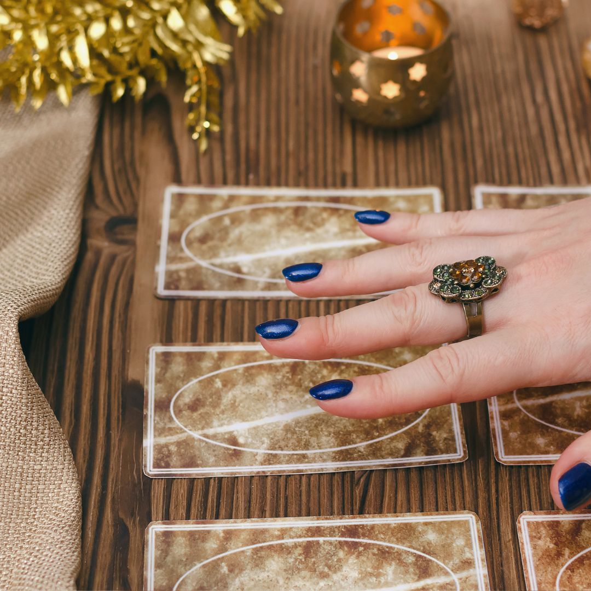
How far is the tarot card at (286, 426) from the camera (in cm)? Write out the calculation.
Edge pixels: (145, 409), (458, 409)
True size: about 11.9 cm
Size in the image = 458 - 145 = 313 px
Focal length: about 1870 px
Depth = focal length * true size / size in the image = 1870 * 11.9 / 313 = 71.1 cm
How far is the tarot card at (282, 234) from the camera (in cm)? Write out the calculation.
Edge pixels: (163, 207), (441, 209)
True size: about 11.3 cm
Size in the image = sqrt((441 - 163)^2 + (209 - 207)^2) = 278 px
Depth = focal length * true size / size in the image = 1870 * 11.3 / 278 = 76.0 cm
